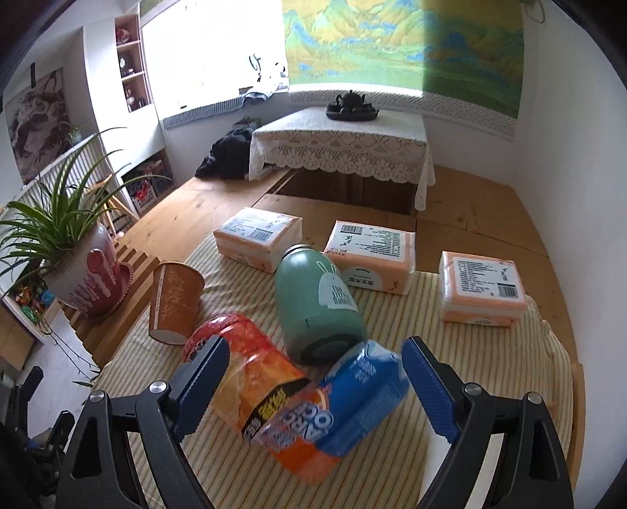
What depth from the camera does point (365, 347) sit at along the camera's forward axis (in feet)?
0.625

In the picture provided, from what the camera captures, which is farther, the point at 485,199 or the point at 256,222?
the point at 485,199

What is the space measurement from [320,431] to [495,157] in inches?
65.70

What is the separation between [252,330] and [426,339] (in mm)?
190

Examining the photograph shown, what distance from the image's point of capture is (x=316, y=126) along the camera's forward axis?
2.781 ft

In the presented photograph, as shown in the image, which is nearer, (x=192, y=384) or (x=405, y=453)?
(x=192, y=384)

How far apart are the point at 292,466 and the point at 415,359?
117mm

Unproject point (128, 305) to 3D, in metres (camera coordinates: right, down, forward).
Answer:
(-0.337, 0.060, 0.340)

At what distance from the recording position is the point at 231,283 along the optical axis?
1.068 feet

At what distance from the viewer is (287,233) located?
1.088ft

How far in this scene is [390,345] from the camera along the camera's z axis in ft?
0.823

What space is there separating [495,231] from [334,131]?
0.792 metres

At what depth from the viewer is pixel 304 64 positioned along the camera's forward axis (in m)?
1.101

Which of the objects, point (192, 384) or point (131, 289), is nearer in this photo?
point (192, 384)

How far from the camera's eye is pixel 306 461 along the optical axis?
0.425ft

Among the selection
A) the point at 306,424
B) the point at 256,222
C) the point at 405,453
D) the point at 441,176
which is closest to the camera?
the point at 306,424

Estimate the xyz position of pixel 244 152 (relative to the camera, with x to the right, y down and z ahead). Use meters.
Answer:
(-0.376, -0.642, 1.149)

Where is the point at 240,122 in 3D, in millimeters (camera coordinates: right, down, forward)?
(-534, -1066, 1435)

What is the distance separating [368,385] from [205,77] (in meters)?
2.686

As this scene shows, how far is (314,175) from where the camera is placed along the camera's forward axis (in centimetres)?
129.4

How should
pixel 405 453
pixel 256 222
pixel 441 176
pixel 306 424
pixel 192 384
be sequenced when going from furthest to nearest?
1. pixel 441 176
2. pixel 256 222
3. pixel 405 453
4. pixel 306 424
5. pixel 192 384

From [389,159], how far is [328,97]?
81.5 cm

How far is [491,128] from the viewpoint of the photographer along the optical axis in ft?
3.121
